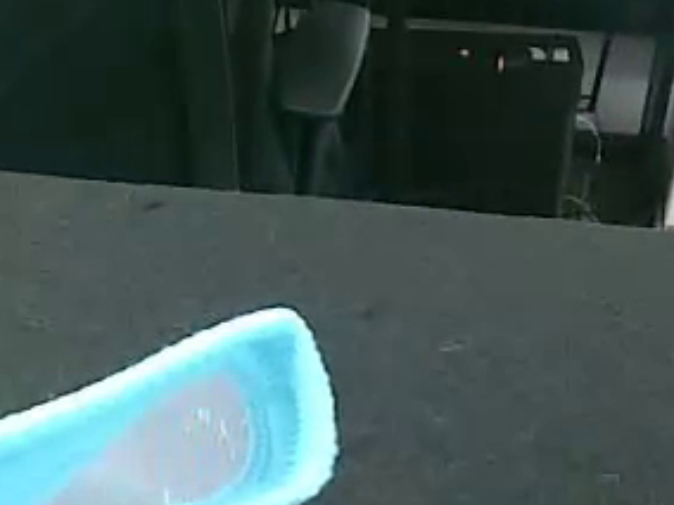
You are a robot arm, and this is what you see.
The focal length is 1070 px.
Point (1, 53) has a depth from the camera of 70.5 cm.
Point (416, 162) has a depth from the camera of 172.0 cm.
Point (314, 224) has a depth from the camera of 45.8 cm.
Point (653, 157) has a depth from the camera of 179.6 cm.
Point (480, 465) has a depth from the camera of 32.2 cm.
Point (442, 461) has a depth from the camera of 32.5 cm.
Taking depth into account, point (653, 157) and point (485, 280) are 146.9 cm apart.
Measured from the camera, point (485, 280) is 41.6 cm away.
